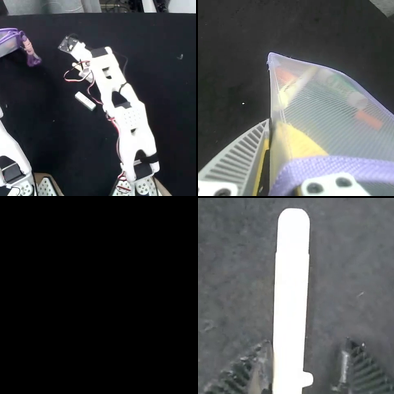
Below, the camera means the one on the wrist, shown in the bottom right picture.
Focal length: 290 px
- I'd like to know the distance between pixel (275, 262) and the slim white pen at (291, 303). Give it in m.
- 0.017 metres
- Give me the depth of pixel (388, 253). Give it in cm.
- 12.2 centimetres
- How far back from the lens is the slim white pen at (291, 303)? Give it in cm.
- 11.8 centimetres
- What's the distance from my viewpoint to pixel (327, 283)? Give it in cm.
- 12.1 centimetres
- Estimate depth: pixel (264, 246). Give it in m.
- 0.114 metres
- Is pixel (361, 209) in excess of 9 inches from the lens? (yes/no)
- no
